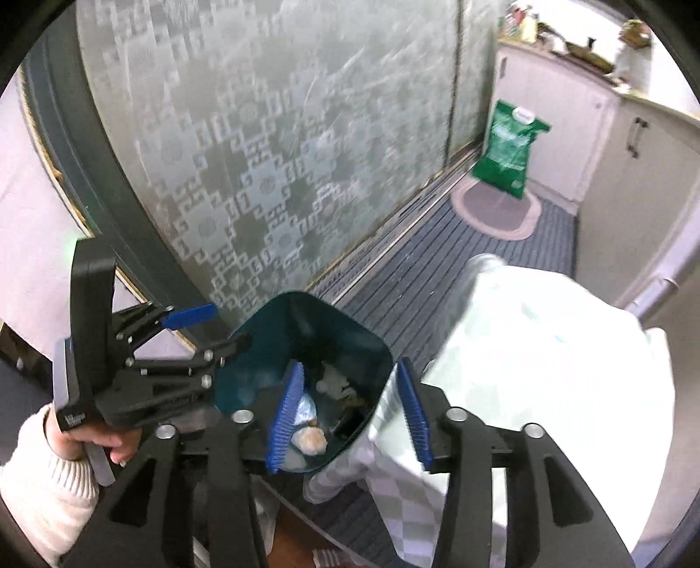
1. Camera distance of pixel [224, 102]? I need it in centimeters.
23.2 cm
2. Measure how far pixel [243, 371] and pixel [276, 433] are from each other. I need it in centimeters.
39.5 cm
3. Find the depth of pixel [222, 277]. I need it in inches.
15.2 in
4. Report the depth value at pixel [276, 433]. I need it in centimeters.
7.5 cm
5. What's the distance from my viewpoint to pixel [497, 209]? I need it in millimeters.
965 mm
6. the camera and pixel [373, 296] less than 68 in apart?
Yes
